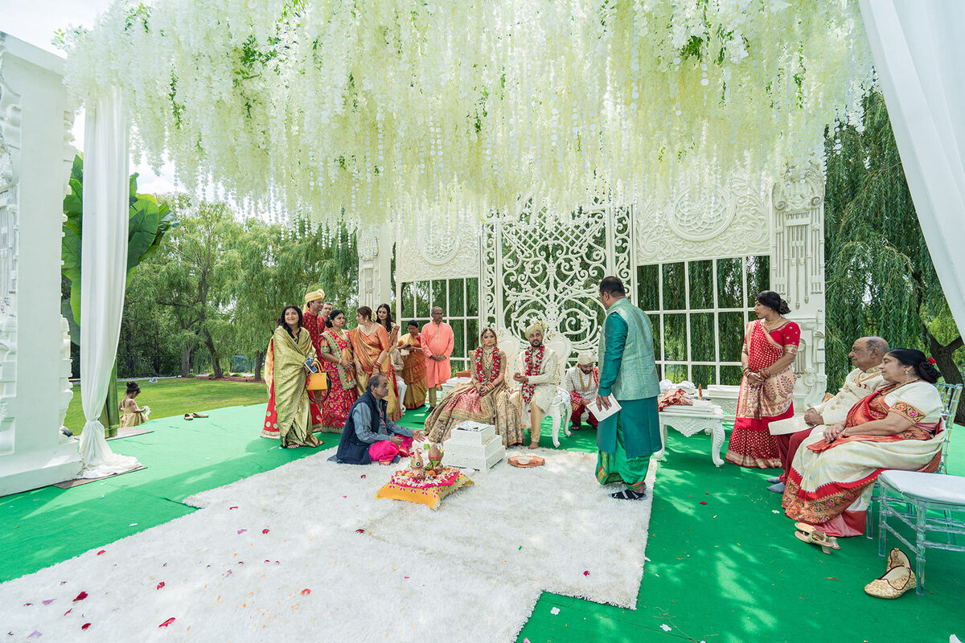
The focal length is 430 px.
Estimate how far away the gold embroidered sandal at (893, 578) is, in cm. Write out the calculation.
Edges: (901, 550), (869, 595)
Real size ≈ 24.1 cm
Size in pixels = √((901 - 869)² + (595 - 550)²) = 55 px
Distance from the camera = focal length × real size / size in pixels = 430 × 24.1 / 55 = 188.4 cm
